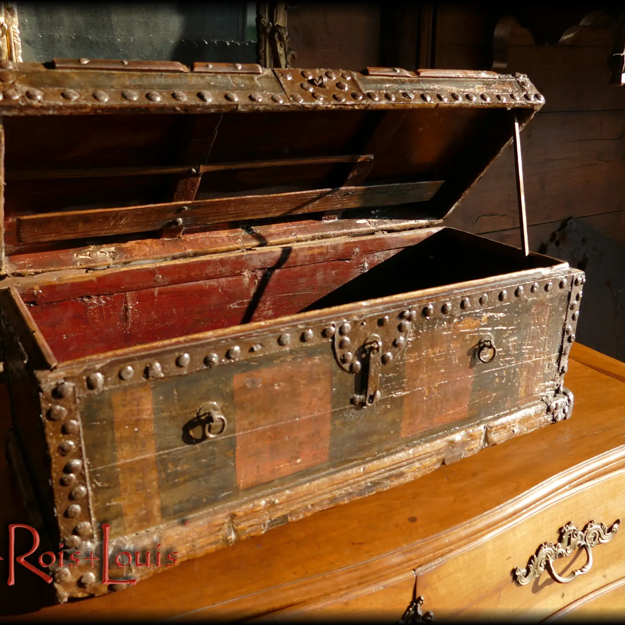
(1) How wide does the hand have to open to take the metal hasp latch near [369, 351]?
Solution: Approximately 9.8 cm
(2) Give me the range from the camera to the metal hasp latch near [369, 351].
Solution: Approximately 106.6 cm
